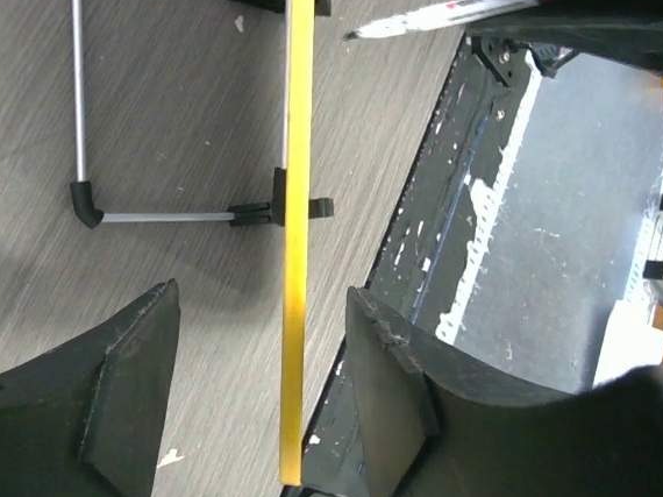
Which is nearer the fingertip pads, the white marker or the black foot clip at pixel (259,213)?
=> The white marker.
